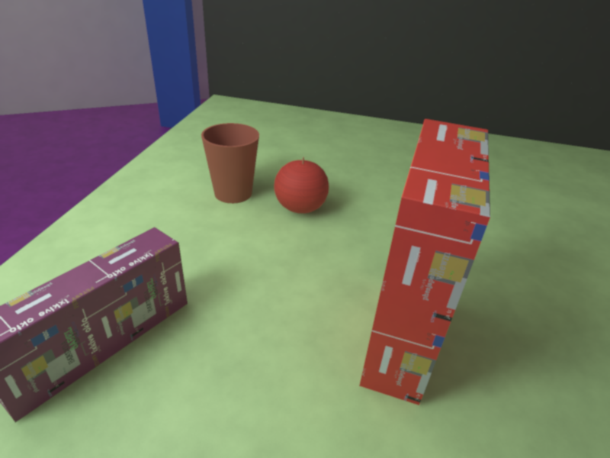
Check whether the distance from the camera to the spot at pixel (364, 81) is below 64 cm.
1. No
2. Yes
1
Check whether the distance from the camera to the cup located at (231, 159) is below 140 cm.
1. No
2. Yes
2
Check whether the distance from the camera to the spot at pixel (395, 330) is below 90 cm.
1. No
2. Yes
2
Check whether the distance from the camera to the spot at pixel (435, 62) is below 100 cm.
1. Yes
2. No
1
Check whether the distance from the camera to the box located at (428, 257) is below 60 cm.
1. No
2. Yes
2
